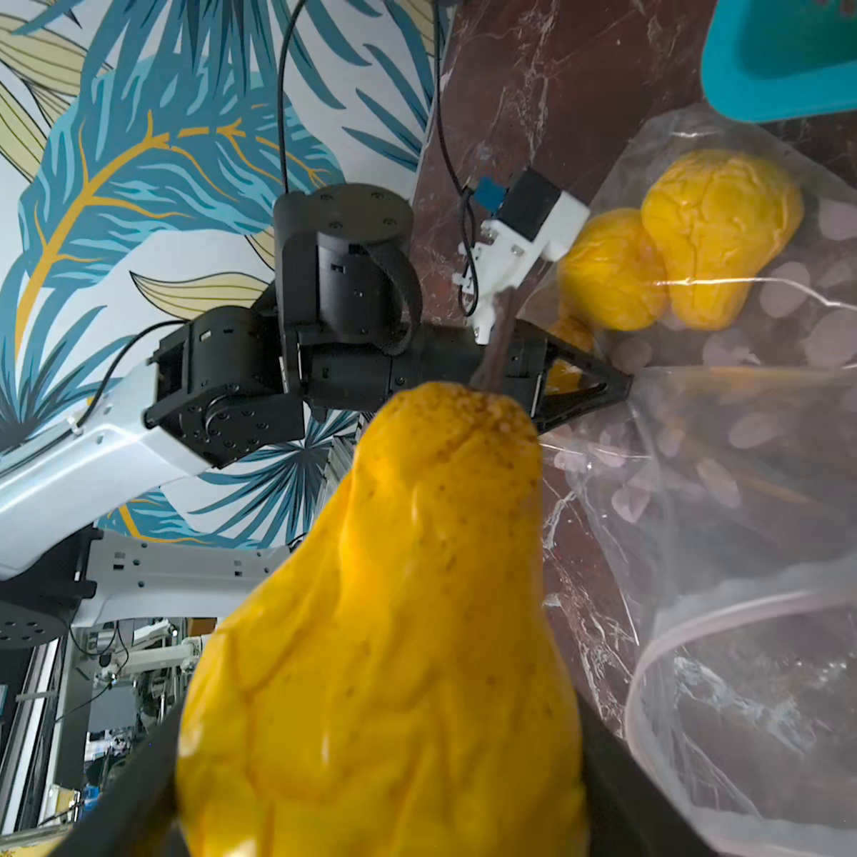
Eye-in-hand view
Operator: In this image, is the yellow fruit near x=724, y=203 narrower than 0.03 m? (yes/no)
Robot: No
